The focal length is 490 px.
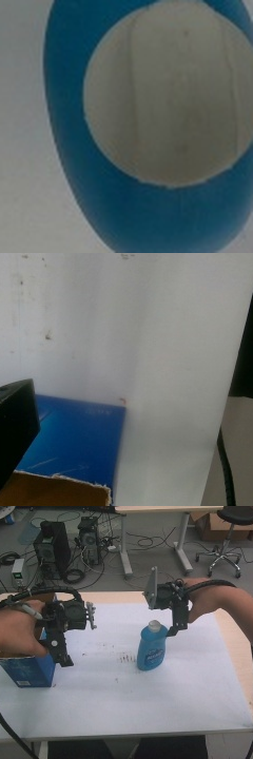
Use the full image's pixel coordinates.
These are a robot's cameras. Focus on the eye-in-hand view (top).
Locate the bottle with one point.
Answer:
(161, 215)

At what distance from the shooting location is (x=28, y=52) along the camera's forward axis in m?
0.27

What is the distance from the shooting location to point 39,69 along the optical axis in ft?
0.90

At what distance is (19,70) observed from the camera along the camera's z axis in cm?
27.2

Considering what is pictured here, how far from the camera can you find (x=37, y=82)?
27.3cm

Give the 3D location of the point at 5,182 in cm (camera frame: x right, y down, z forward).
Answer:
(-6.8, 3.1, 27.8)

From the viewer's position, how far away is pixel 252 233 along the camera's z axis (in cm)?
28.7

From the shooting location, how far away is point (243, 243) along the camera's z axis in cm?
28.7

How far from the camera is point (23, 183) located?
278 mm

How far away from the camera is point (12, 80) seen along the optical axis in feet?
0.90
